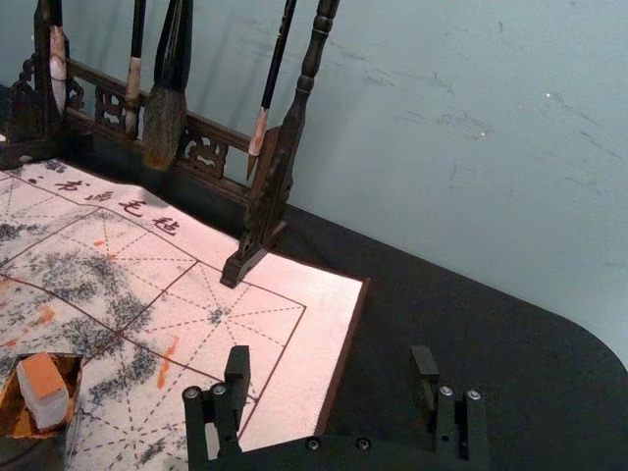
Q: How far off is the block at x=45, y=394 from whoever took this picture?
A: Maybe 15.2 centimetres.
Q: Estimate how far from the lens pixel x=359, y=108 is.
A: Estimated at 40.0 centimetres.
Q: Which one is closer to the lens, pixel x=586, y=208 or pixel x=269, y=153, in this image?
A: Pixel x=269, y=153 is closer to the camera.
